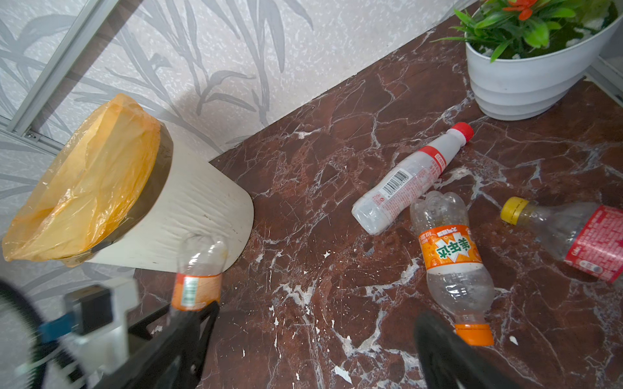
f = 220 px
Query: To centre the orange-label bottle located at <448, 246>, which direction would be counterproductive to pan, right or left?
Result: left
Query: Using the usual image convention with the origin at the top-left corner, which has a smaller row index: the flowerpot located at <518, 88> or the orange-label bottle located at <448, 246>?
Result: the flowerpot
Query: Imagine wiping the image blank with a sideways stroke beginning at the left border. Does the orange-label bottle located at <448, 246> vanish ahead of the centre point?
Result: no
